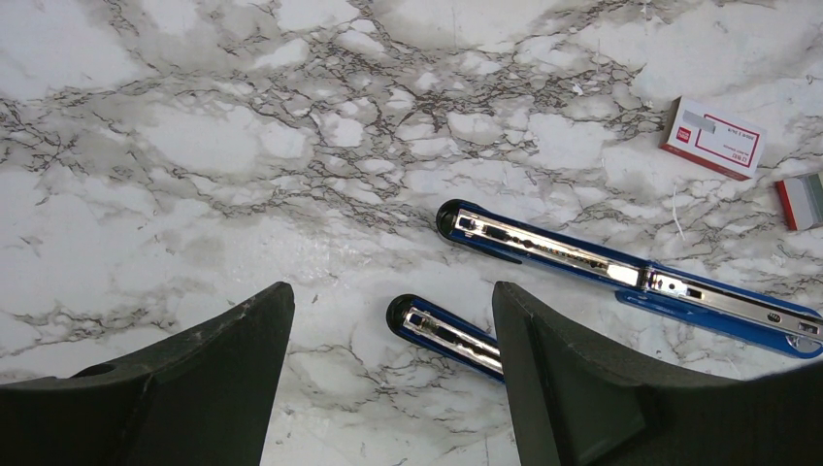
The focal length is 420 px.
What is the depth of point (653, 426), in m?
0.054
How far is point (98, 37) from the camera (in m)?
0.292
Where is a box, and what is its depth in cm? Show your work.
Location: (715, 140)
Edges: (668, 120), (759, 157)
Apparent size = √((759 − 668)² + (157 − 120)²) = 98 px
Physical size ≈ 7.2 cm
Distance from the camera = focal length × physical size ÷ apparent size = 420 × 7.2 ÷ 98 = 30.9 cm
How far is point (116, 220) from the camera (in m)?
0.281
